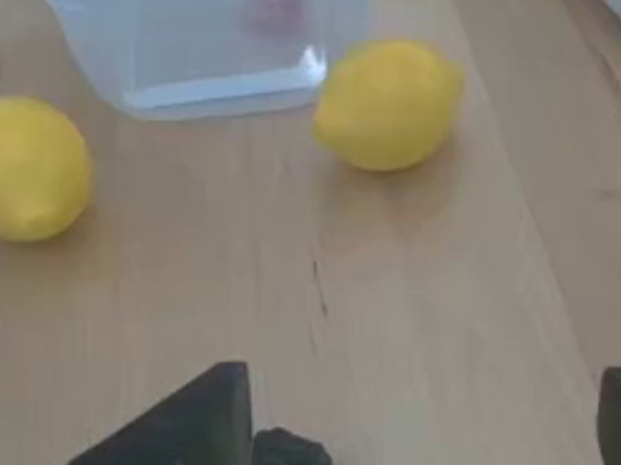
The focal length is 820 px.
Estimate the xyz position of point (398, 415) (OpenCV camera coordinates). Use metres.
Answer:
(0.025, 0.052, 0.227)

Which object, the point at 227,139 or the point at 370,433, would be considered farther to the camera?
the point at 227,139

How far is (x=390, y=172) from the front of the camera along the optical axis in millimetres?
288

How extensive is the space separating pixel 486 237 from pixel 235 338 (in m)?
0.088

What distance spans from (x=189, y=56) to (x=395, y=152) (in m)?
0.077

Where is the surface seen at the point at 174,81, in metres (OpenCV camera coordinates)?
(-0.047, -0.053, 0.297)

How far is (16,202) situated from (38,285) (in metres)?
0.029

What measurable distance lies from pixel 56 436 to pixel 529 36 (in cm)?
23.3

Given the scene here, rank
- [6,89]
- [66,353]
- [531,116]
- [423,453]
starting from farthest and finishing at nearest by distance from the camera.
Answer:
[6,89], [531,116], [66,353], [423,453]

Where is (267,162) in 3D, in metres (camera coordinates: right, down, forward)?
(-0.015, -0.025, 0.295)

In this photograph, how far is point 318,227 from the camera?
10.78 inches

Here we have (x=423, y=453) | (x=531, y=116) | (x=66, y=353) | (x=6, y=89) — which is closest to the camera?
(x=423, y=453)

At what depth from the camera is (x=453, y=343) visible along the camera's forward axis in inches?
9.52

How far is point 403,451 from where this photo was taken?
0.723 feet

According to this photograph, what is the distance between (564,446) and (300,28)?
157 mm

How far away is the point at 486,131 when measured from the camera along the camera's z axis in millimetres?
298

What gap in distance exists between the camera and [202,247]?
0.890 ft

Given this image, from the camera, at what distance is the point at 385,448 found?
0.221 metres

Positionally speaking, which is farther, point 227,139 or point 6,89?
point 6,89

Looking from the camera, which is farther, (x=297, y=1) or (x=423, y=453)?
(x=297, y=1)

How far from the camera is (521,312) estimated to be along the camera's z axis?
0.810 ft

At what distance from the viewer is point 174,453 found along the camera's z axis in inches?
3.23

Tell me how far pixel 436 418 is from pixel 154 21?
0.497 feet
